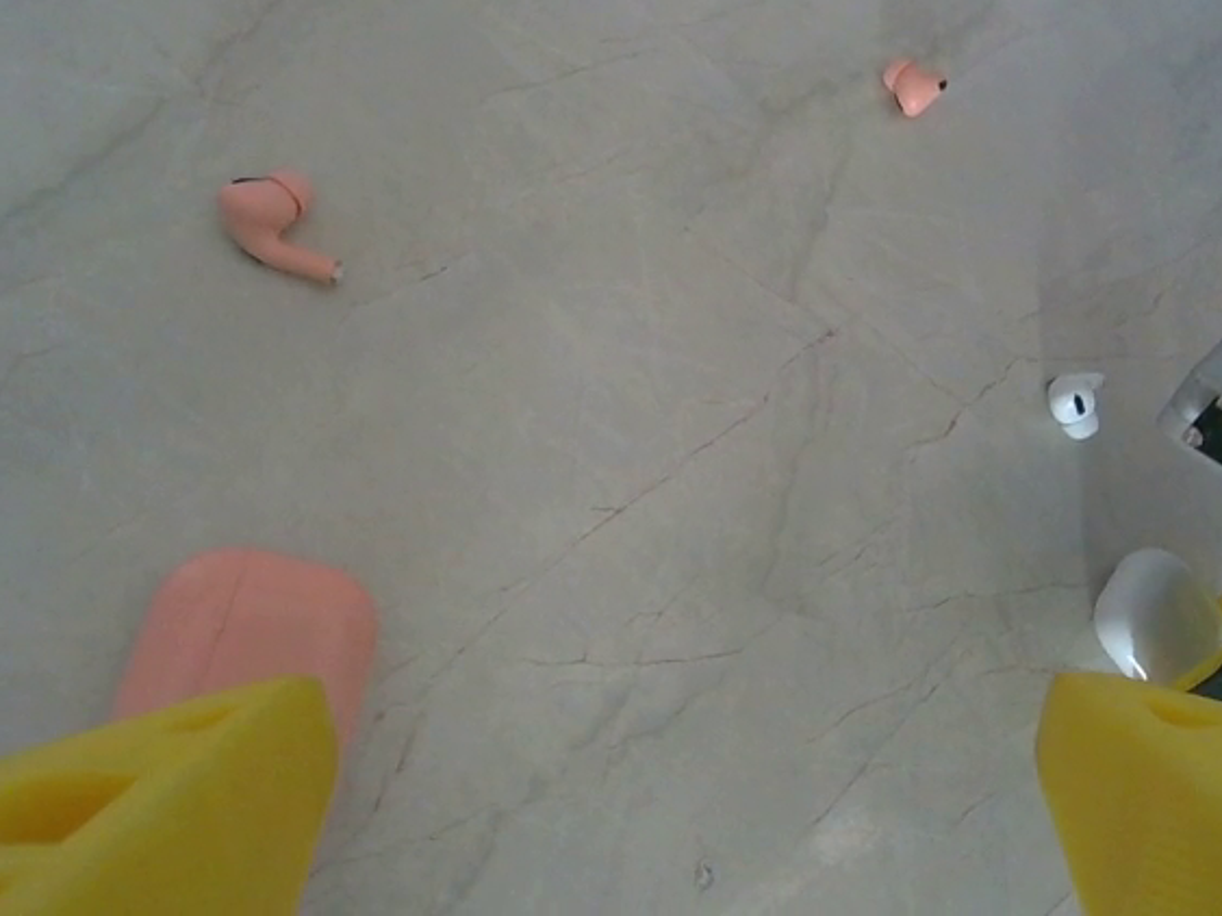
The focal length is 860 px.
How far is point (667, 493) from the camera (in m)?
0.24
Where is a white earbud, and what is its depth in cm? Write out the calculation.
Location: (1073, 389)
Endpoints: (1076, 374), (1076, 439)
Size in pixels = 439 - 374 = 65 px
Real size ≈ 2.4 cm
Distance from the camera = focal length · real size / size in pixels = 860 · 2.4 / 65 = 31.8 cm
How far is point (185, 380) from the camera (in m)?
0.19
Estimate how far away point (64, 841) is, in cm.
6.5
